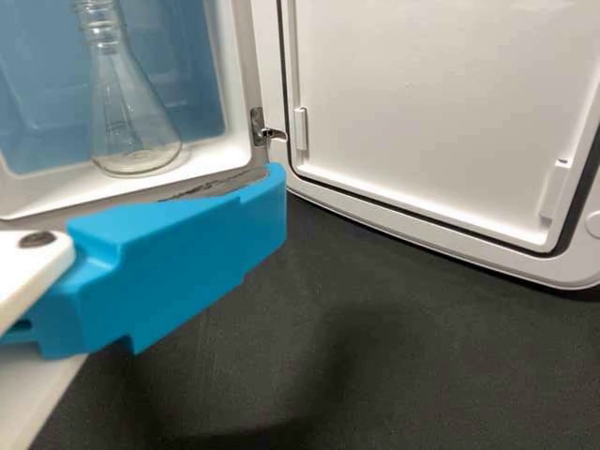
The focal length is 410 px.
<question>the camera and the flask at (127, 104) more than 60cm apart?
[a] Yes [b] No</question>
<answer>b</answer>
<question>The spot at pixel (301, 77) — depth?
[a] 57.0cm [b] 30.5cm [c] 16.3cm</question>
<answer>b</answer>
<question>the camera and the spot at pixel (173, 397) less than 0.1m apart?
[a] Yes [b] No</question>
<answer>b</answer>
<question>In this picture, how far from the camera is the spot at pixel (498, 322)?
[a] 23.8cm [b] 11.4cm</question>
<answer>a</answer>
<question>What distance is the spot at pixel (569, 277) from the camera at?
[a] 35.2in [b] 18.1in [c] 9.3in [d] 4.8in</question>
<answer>c</answer>
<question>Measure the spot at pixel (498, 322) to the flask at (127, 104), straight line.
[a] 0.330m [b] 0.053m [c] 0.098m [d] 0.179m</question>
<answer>a</answer>
